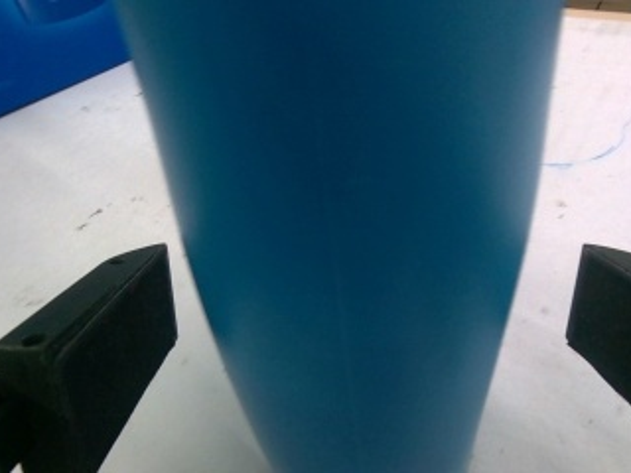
> The spot at <628, 345>: more than 20 cm from the lens or not?
1. Yes
2. No
2
> Find the distance between the spot at <545, 190> and the camera.
1. 8.5 cm
2. 18.2 cm
3. 4.0 cm
2
> How far does the camera sit from the spot at <75, 304>?
1. 21.5 cm
2. 3.8 cm
3. 12.1 cm
4. 6.8 cm
4
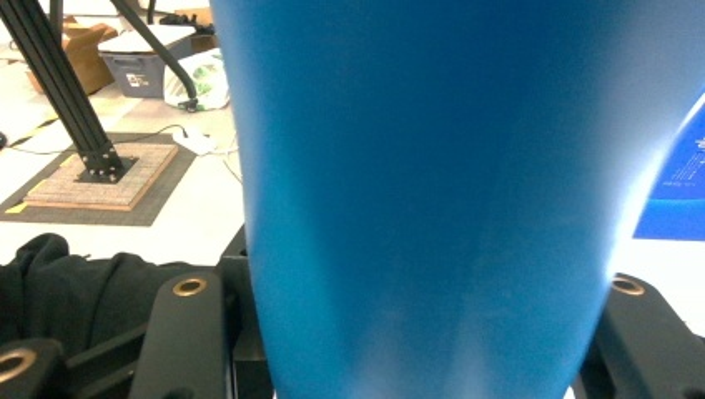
> The spot at <421, 72>: more than 8 cm from the lens or not?
1. No
2. Yes
1
> Find the distance between the spot at <133, 92> and the camera.
1. 79.1 cm
2. 45.7 cm
3. 236.5 cm
4. 136.8 cm
3
> How far does the camera sit from the spot at <138, 183>?
1. 319.7 cm
2. 1367.2 cm
3. 661.1 cm
4. 154.6 cm
4
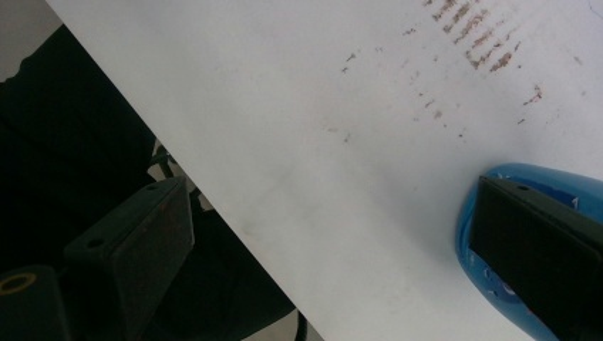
> The spot at <53, 114>: more than 62 cm from the lens or not?
1. No
2. Yes
1
> Find the distance between the spot at <387, 317> and the camera.
1. 25.2 cm
2. 16.8 cm
3. 56.6 cm
4. 37.8 cm
1
> How far does the camera sit from the spot at <97, 164>?
1. 81.3 cm
2. 38.0 cm
3. 8.3 cm
4. 17.8 cm
2
